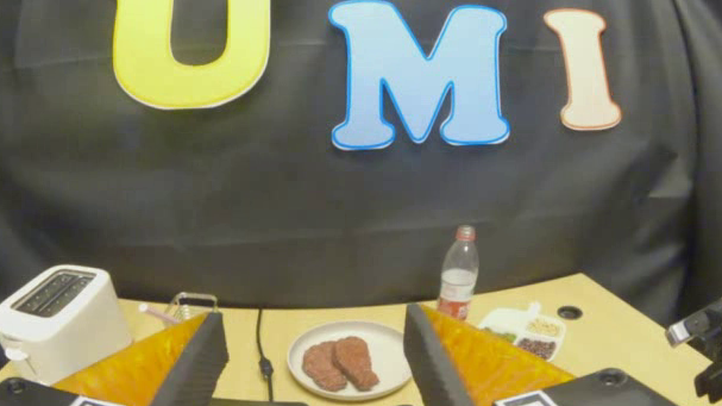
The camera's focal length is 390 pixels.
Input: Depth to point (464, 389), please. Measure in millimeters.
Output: 93 millimeters.
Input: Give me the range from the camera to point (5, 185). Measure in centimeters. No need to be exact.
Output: About 53 centimeters from the camera.
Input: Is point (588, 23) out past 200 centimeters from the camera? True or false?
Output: false
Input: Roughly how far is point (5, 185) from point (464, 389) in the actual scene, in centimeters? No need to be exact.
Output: Estimated: 88 centimeters.
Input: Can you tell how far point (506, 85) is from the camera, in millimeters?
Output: Close to 648 millimeters.
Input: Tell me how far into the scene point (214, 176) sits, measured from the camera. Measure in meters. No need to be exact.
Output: Point (214, 176) sits about 0.63 meters away.
